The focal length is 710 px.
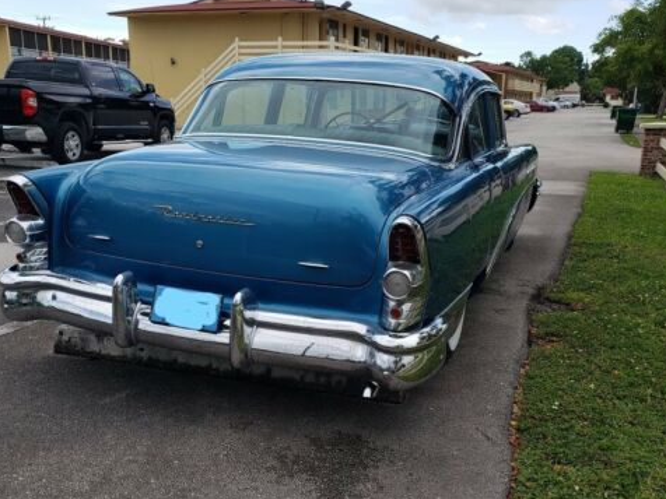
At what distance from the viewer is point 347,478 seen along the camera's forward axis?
3.10 metres

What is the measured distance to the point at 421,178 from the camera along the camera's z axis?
3.69m

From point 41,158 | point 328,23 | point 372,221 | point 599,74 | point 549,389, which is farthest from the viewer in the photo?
point 599,74

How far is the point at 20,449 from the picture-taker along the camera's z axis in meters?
3.22

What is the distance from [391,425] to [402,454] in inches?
11.7

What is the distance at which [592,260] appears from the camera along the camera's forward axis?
7042 mm

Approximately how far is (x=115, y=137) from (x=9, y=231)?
10211 millimetres

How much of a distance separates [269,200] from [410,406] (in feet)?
4.67

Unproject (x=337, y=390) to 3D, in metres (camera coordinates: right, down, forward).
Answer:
(0.02, 0.65, 3.22)

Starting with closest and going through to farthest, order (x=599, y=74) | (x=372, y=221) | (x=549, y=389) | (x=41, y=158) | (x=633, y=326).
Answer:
(x=372, y=221), (x=549, y=389), (x=633, y=326), (x=41, y=158), (x=599, y=74)

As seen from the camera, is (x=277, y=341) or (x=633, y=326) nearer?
(x=277, y=341)

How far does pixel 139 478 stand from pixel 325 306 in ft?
3.63

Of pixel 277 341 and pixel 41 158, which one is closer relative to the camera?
pixel 277 341

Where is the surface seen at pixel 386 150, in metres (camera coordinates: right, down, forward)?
(0.31, -0.57, 4.15)

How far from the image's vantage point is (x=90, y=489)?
2.92 m

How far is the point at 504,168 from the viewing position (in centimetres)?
523

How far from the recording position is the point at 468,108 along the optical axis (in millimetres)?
4559

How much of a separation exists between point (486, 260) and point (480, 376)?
2.74 feet

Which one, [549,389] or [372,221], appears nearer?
[372,221]

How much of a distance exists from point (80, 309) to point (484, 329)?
2.82 metres

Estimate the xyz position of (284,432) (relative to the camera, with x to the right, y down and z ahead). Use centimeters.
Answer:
(-24, 91, 349)

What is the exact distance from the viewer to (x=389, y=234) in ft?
10.2

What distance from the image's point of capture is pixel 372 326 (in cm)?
315
